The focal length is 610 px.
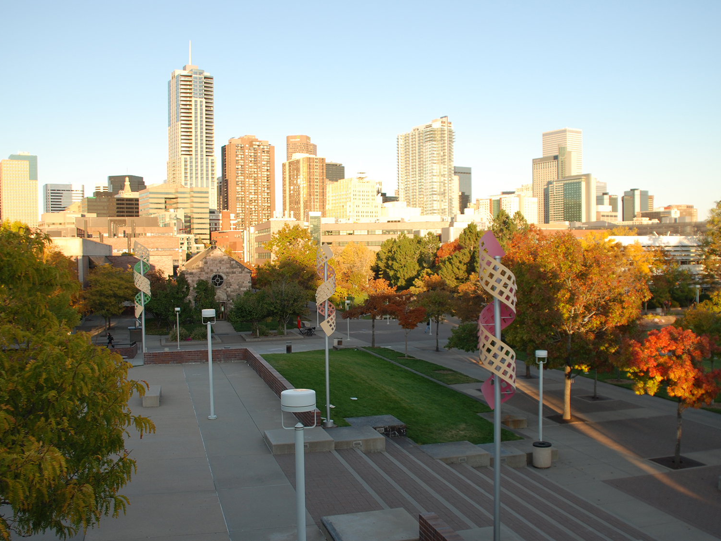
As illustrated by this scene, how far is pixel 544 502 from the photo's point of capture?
1452cm

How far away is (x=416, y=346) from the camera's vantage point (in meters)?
42.8

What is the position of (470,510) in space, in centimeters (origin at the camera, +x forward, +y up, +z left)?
(1266, -501, -229)

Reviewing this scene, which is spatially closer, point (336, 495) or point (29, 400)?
point (29, 400)

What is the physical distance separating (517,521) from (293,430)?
7.05 m

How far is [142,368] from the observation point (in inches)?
1149

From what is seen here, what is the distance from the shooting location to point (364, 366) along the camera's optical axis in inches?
1219

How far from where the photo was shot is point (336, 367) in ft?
94.4

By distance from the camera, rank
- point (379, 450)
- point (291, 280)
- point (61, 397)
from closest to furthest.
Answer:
point (61, 397)
point (379, 450)
point (291, 280)

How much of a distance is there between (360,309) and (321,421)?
2424cm

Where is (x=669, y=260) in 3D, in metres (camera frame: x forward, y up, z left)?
(63.06, 1.03, -32.56)

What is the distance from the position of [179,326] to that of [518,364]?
2357cm

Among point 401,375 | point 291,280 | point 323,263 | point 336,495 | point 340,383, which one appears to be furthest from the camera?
point 291,280

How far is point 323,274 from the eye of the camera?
20.5 metres

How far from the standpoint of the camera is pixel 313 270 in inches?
2554

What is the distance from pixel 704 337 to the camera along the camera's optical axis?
18.7 metres

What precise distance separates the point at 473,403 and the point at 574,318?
5.96 metres

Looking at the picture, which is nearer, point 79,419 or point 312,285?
point 79,419

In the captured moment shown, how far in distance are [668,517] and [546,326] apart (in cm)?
828

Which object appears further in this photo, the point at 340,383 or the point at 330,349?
the point at 330,349

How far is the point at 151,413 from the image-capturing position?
19972 millimetres

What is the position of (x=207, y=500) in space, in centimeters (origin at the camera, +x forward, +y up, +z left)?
(1234, -459, 305)

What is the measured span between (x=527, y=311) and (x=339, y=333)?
29551 millimetres
